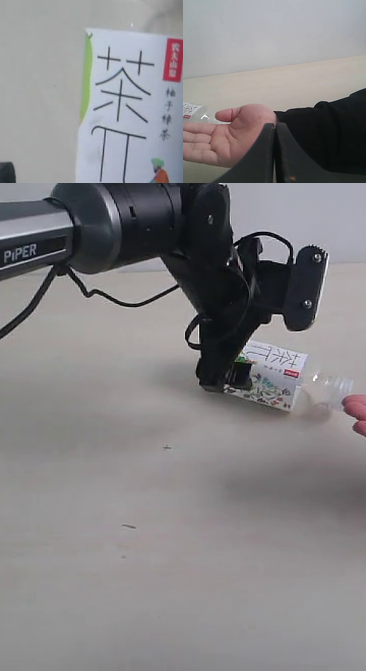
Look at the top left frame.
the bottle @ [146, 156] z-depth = 0.132 metres
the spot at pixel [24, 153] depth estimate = 0.259 metres
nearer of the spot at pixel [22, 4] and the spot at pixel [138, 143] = the spot at pixel [138, 143]
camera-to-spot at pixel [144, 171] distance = 0.133 metres
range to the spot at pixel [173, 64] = 0.126 metres
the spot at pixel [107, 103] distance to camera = 0.140 metres
